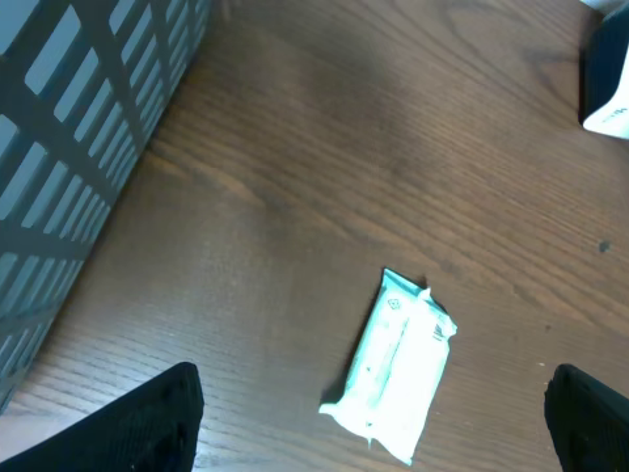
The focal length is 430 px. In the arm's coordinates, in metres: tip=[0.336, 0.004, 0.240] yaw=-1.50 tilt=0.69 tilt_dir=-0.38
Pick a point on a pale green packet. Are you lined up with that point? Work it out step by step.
Pale green packet: pixel (381, 408)
Where the gripper would land if lowered straight down: (259, 327)
Error right in the picture ≈ 0.091 m
Error up in the picture ≈ -0.061 m
Picture right, in the arm's axes = (cos(yaw), sin(yaw)) = (cos(-1.50), sin(-1.50)) = (0.071, -0.997)
Picture up, in the arm's axes = (-sin(yaw), cos(yaw)) = (0.997, 0.071)
Move = error right · picture right + error up · picture up = 0.091 · (0.071, -0.997) + (-0.061) · (0.997, 0.071) = (-0.054, -0.095) m
Target = tip + move = (0.336, 0.004) + (-0.054, -0.095) = (0.282, -0.091) m
Length of the move = √((-0.054)² + (-0.095)²) = 0.109 m
Lined up (within 0.02 m)? 0.109 ≥ 0.02, so no
